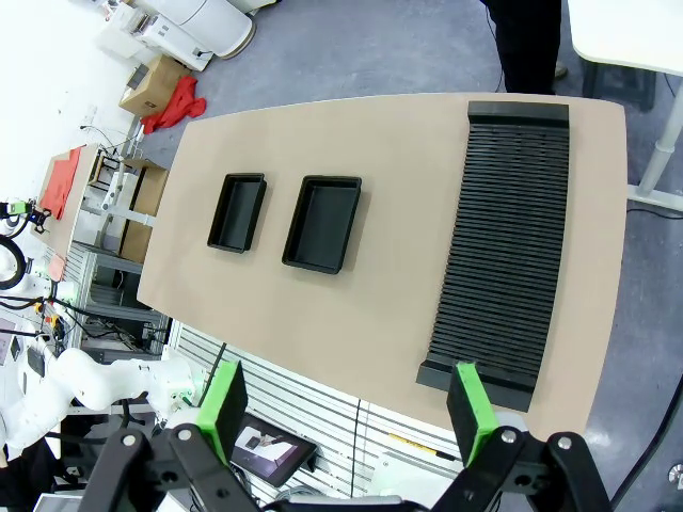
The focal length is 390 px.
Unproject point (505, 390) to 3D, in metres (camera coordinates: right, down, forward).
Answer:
(0.235, 0.177, 0.490)

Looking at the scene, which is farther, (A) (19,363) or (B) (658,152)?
(A) (19,363)

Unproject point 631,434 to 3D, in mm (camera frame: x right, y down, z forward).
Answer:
(1097, 634, 1033)

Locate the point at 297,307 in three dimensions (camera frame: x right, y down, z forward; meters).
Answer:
(-0.086, 0.083, 0.761)

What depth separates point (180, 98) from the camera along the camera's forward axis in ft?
8.863

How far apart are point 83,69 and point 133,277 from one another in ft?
6.940

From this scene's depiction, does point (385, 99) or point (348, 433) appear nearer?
point (385, 99)

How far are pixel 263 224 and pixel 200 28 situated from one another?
238.2 centimetres

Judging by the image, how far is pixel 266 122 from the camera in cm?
92.3

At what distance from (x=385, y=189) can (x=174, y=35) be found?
2716 millimetres

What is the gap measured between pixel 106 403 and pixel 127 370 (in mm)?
135

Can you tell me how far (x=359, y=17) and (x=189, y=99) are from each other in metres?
1.468

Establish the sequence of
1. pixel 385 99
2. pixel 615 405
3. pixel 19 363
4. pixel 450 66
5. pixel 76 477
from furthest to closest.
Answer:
pixel 76 477 → pixel 19 363 → pixel 450 66 → pixel 615 405 → pixel 385 99

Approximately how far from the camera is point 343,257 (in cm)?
70.1

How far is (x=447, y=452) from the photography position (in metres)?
0.673

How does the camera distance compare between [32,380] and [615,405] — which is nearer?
[615,405]

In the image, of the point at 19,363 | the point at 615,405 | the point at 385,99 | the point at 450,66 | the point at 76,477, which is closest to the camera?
the point at 385,99

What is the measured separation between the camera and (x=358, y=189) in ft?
2.315

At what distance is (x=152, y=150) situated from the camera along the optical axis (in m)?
2.928

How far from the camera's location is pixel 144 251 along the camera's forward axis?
6.843 ft

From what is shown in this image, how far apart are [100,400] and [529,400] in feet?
2.985

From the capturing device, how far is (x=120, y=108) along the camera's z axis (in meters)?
3.007

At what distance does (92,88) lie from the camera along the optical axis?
8.912ft
